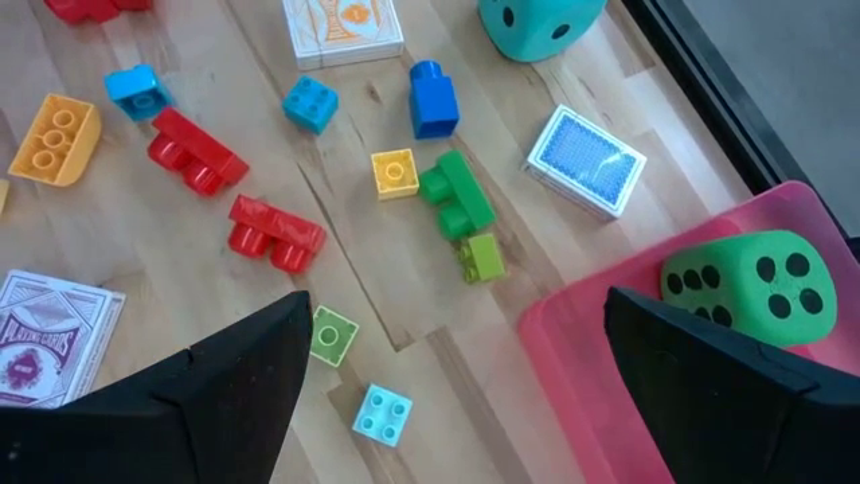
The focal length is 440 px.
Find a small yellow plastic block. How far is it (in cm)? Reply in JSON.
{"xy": [51, 159], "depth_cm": 30.9}
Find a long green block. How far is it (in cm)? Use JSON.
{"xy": [452, 190], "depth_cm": 33.7}
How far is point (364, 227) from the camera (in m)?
0.346
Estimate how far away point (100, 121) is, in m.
0.324
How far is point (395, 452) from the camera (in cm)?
31.2
